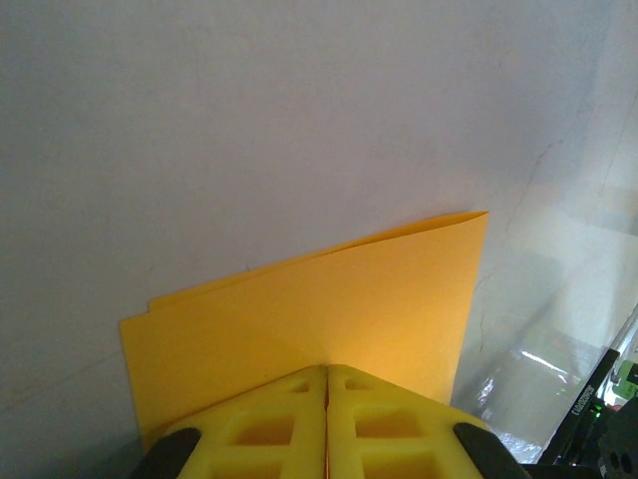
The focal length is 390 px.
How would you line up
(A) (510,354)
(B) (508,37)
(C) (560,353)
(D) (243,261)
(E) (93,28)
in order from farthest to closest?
(C) (560,353) > (A) (510,354) > (B) (508,37) > (D) (243,261) > (E) (93,28)

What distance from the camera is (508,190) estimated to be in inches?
5.31

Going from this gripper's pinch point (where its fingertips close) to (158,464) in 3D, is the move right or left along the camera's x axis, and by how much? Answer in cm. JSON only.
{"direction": "left", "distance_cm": 2.4}

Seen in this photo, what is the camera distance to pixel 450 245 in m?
0.12

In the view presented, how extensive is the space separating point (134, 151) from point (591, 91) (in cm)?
18.4

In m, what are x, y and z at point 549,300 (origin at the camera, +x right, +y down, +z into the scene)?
(0.124, 0.033, 0.209)

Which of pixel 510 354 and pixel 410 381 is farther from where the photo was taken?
pixel 510 354

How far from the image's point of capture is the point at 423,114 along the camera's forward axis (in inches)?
3.59

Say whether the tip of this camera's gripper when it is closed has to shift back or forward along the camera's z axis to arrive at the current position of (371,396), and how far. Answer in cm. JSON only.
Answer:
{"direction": "back", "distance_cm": 2.0}

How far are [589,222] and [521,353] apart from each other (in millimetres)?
86

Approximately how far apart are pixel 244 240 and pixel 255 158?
1.4 cm

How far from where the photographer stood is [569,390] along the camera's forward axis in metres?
0.33

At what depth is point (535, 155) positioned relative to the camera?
0.14 m

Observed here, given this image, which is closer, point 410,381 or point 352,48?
point 352,48

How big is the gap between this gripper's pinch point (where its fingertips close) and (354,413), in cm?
2.5

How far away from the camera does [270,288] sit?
7.5 cm

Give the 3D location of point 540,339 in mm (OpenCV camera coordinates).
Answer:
(125, 57, 219)

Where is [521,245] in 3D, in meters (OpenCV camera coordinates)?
(0.082, 0.003, 0.158)

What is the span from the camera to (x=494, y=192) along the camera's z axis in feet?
0.42

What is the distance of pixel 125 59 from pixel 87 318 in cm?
3.5

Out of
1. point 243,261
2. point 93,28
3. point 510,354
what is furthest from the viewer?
point 510,354

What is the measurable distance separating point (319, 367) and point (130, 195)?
0.183 ft

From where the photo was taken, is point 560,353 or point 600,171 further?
point 560,353

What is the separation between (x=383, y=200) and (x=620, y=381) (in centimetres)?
53.2

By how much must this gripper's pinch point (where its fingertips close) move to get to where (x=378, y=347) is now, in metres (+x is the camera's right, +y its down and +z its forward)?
(0.014, -0.005, 0.013)

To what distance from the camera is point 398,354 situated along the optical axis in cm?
11.5

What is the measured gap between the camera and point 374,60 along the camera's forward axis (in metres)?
0.08
